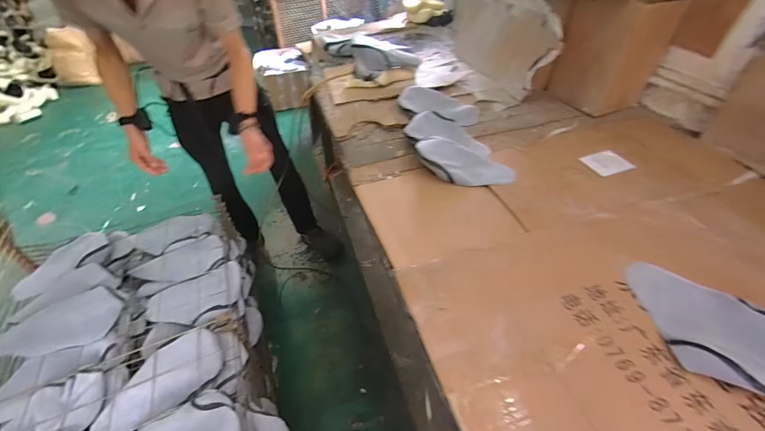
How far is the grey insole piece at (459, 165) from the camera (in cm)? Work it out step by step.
Opposite edges: (416, 142), (509, 183)
Actual size ≈ 30.8 cm
Size in pixels = sqrt((509 - 416)^2 + (183 - 142)^2) = 102 px
Focal length ≈ 340 px
Distance = focal length * actual size / size in pixels = 340 * 30.8 / 102 = 102.7 cm
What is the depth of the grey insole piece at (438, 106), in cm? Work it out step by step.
Opposite edges: (399, 95), (479, 115)
Actual size ≈ 30.7 cm
Size in pixels = sqrt((479 - 399)^2 + (115 - 95)^2) = 82 px
Distance = focal length * actual size / size in pixels = 340 * 30.7 / 82 = 127.3 cm
